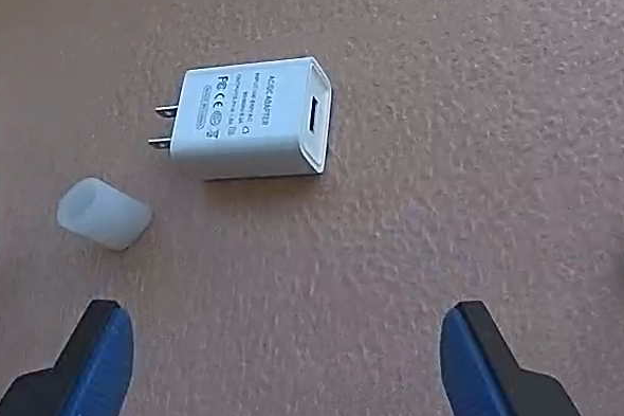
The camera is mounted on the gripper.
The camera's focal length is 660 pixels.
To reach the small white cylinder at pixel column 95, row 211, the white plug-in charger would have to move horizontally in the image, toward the left.
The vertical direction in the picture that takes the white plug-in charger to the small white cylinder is down.
